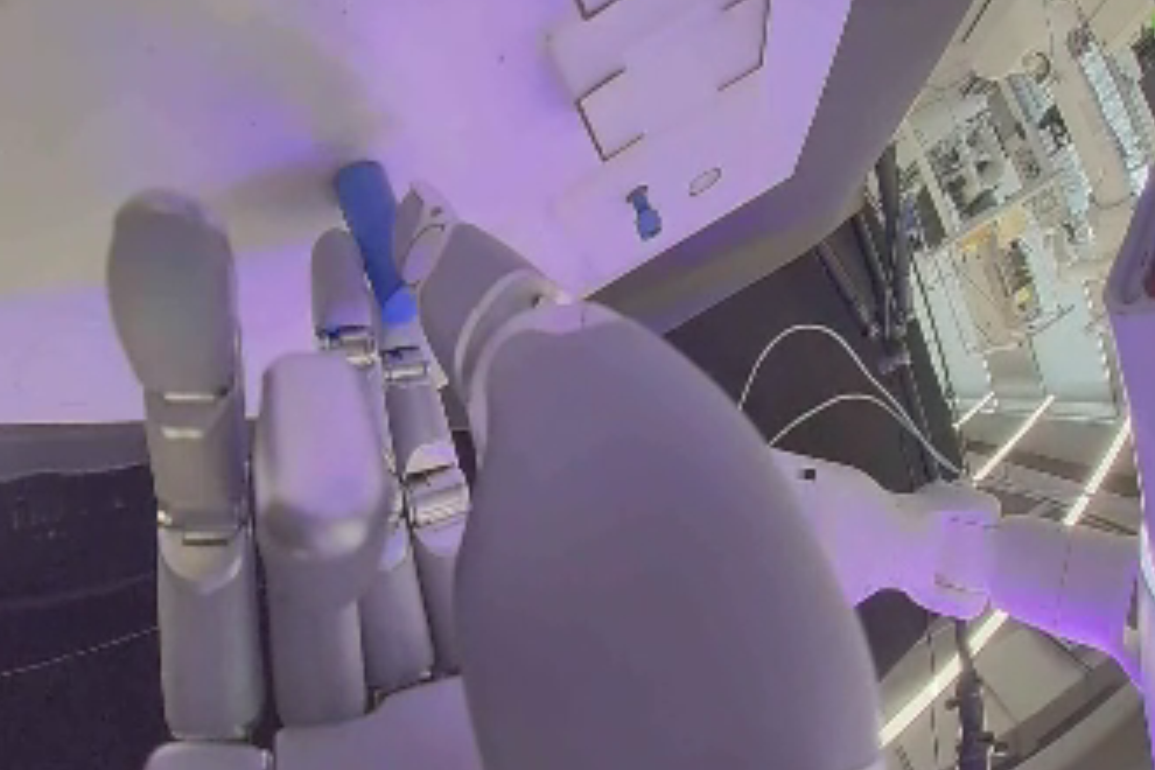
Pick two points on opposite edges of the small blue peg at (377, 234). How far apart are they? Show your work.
Physical size ~ 3.8 cm
Edges: (354, 163), (398, 295)
Apparent size = sqrt((398 - 354)**2 + (295 - 163)**2) = 139 px
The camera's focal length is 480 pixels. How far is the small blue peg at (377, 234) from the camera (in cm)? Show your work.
Distance = focal length * physical size / apparent size = 480 * 3.8 / 139 = 13.1 cm
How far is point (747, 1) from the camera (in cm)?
11.6
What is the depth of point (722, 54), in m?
0.135
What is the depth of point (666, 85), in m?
0.141
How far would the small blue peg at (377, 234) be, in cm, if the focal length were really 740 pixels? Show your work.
Distance = focal length * physical size / apparent size = 740 * 3.8 / 139 = 20.2 cm
